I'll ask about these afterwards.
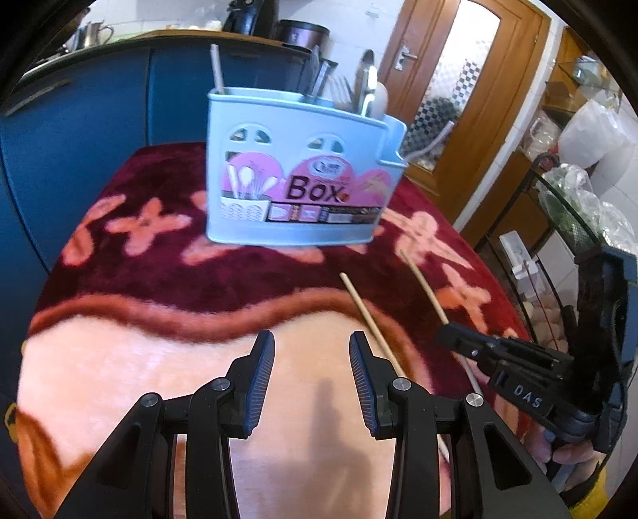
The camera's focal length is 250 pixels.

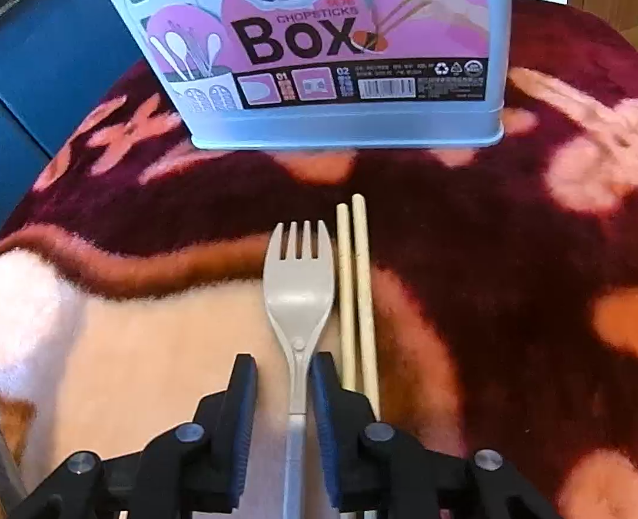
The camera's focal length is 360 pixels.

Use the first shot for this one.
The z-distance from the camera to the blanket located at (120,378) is 4.5 inches.
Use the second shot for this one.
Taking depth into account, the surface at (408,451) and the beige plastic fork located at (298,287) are 2.8 inches apart.
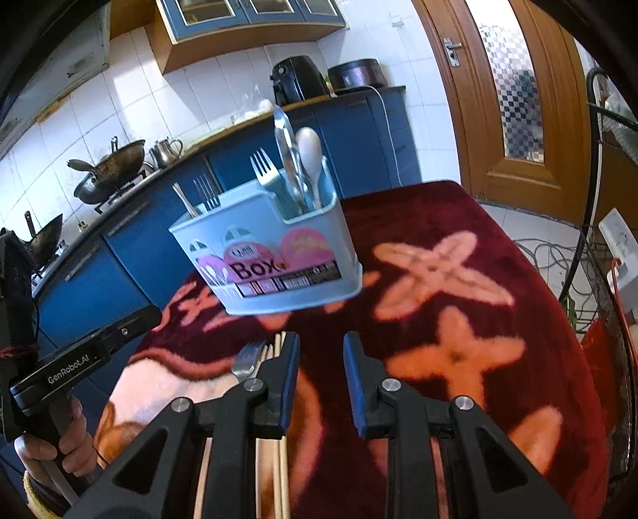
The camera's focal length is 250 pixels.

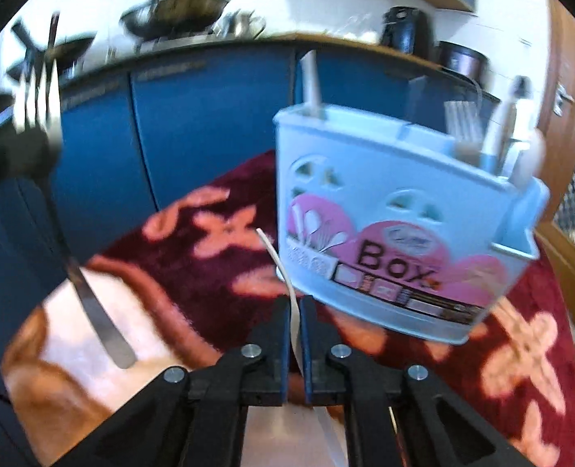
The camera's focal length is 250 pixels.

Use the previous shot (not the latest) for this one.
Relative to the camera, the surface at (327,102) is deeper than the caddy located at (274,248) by 22.8 inches.
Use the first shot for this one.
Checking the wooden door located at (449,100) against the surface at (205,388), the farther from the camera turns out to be the wooden door located at (449,100).
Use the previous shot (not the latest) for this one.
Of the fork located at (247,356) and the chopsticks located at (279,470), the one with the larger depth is the fork.
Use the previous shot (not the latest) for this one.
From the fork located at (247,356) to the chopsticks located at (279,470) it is 4.5 inches.
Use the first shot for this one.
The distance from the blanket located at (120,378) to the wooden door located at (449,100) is 66.5 inches.
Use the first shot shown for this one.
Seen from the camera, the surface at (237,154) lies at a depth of 6.6 inches.
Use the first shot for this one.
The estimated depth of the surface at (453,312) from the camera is 9.1 inches.
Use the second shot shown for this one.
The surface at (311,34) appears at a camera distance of 5.2 inches.
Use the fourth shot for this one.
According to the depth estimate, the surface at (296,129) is 5.6 inches from the camera.
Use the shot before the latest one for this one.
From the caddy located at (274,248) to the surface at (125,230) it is 22.6 inches.
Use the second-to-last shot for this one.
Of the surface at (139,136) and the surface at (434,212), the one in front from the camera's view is the surface at (434,212).
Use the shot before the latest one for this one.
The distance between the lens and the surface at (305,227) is 8.5 inches.
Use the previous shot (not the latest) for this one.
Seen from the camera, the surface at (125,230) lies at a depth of 20.0 inches.
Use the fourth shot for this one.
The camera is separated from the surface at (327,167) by 5.6 inches.
